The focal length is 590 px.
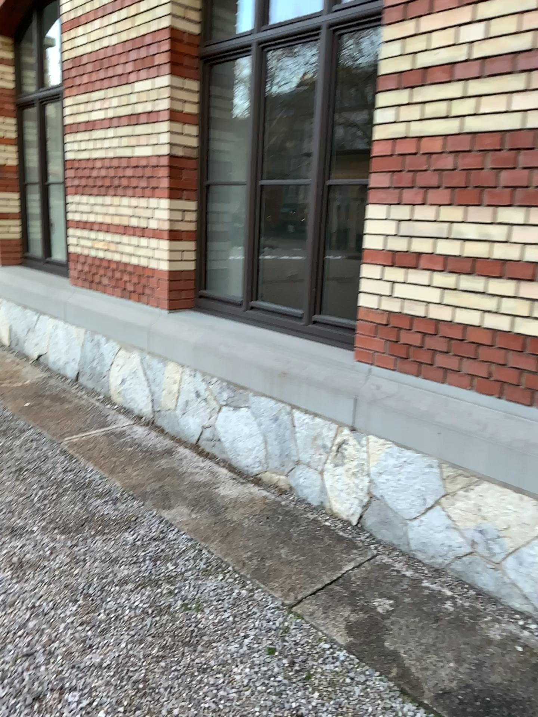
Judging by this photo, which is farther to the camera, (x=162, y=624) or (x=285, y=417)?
(x=285, y=417)

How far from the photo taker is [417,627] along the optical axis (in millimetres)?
2281

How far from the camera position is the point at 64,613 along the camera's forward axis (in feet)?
7.60

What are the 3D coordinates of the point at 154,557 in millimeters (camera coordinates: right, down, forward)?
(-520, 945, 2713)

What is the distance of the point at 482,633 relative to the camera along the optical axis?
7.45ft

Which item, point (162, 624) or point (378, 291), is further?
point (378, 291)

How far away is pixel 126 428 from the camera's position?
4.21 metres

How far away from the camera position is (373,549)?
2.82m

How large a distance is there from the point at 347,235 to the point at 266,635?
6.79 feet

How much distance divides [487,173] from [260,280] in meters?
1.76

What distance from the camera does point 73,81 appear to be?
493 centimetres

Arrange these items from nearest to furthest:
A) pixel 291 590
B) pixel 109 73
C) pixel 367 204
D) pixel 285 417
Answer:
pixel 291 590 < pixel 367 204 < pixel 285 417 < pixel 109 73

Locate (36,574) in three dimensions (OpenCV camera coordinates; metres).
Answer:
(-1.00, 0.97, 2.56)

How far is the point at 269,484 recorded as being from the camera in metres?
3.44

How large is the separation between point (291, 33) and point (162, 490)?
2.66 meters

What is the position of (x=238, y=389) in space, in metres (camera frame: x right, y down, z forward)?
(-0.18, 0.23, 3.59)

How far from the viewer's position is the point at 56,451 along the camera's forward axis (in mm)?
3855

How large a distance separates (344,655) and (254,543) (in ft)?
2.60

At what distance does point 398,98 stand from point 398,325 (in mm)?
1011

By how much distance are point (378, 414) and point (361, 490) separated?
0.42m

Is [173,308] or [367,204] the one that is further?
[173,308]

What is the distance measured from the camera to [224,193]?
4062 mm

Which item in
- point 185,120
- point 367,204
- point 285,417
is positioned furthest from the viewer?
point 185,120
